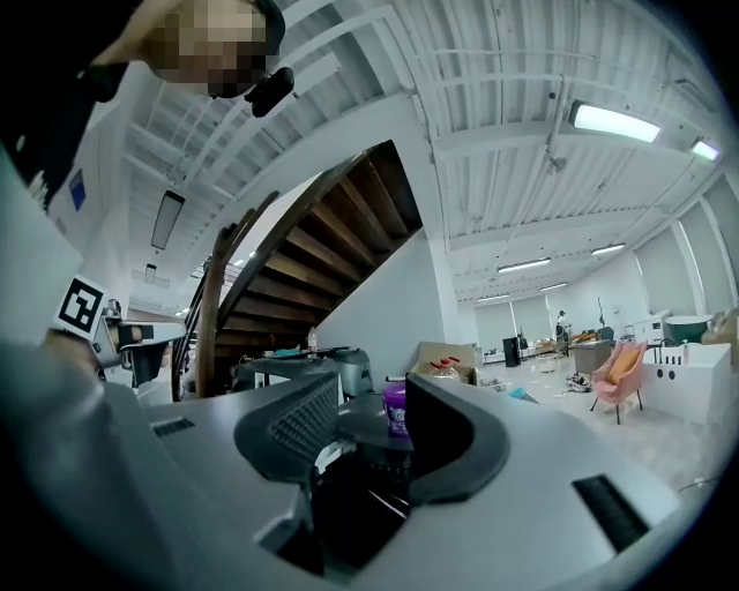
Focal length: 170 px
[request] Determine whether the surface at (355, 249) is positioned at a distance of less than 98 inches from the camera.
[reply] yep
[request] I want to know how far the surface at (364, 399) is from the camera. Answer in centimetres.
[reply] 89.5 centimetres or so.
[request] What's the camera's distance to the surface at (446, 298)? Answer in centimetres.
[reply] Estimated at 211.5 centimetres.
